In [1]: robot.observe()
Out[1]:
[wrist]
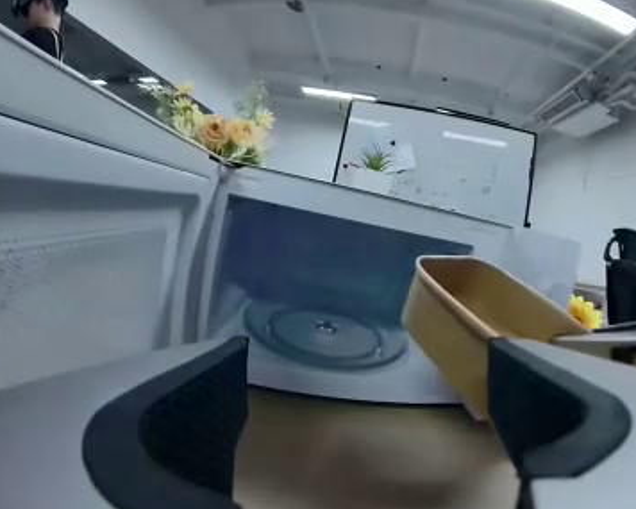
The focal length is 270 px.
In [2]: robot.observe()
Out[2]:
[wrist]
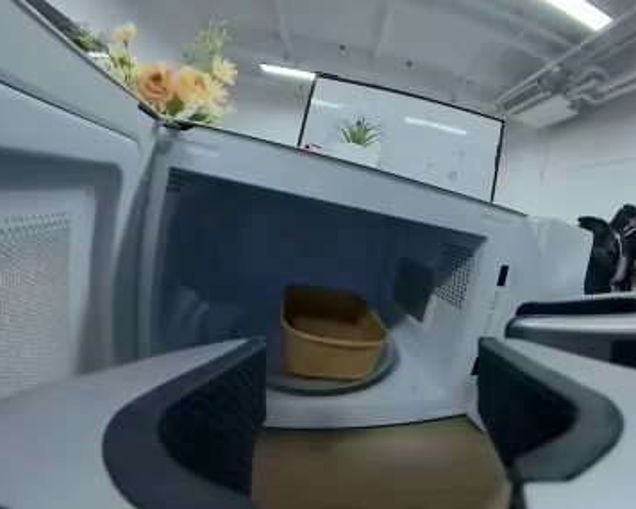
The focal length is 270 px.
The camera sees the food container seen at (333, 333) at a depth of 0.4 m.
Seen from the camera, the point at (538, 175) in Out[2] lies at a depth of 3.3 m.
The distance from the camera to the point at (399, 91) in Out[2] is 1.3 m.
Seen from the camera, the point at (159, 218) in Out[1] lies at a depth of 0.2 m.
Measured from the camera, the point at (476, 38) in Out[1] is 2.3 m away.
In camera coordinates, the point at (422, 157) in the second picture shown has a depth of 1.4 m.
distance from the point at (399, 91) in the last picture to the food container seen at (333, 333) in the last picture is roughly 1.5 m
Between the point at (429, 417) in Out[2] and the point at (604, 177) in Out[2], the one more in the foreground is the point at (429, 417) in Out[2].
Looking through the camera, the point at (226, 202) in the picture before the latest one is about 0.3 m away.
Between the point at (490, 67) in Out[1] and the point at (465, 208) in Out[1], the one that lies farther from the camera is the point at (490, 67) in Out[1].
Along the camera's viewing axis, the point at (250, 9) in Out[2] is 2.9 m out.
